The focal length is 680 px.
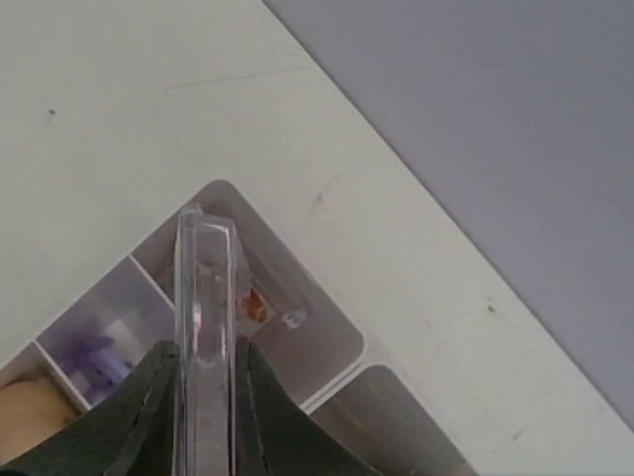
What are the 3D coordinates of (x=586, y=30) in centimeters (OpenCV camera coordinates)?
(12.0, -9.2, 32.3)

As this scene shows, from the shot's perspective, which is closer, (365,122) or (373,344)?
(373,344)

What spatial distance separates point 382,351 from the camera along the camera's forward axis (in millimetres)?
418

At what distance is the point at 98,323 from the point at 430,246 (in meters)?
0.225

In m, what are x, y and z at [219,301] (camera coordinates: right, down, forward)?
(-0.020, 0.013, 0.135)

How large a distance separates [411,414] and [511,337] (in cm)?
19.5

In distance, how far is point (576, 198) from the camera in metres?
0.385

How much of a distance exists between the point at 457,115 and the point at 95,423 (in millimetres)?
352

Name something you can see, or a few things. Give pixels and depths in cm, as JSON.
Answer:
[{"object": "tan sponge", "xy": [21, 414], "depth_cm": 28.3}, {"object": "white compartment box", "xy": [339, 334], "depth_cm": 27.4}]

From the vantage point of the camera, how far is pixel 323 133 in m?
0.455

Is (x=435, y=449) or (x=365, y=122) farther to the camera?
(x=365, y=122)

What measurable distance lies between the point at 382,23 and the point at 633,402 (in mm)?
286

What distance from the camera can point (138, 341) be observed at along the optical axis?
1.203 ft

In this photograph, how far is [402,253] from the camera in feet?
1.459

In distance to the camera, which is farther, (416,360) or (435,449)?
(416,360)

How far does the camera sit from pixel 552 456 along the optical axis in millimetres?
433

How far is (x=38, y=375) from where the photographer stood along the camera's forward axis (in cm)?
30.2

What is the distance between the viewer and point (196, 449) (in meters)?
0.123
